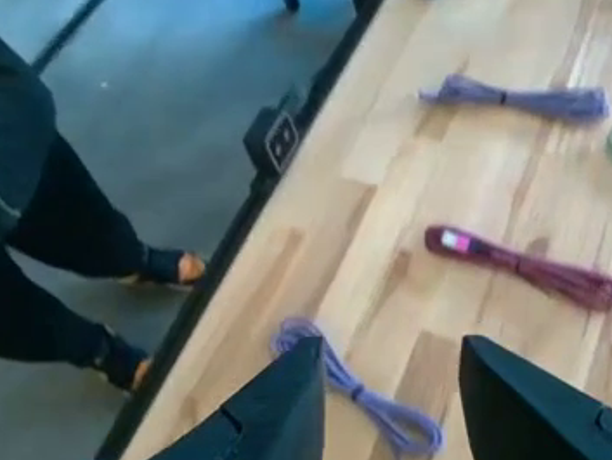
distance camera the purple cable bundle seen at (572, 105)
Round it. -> 21 inches
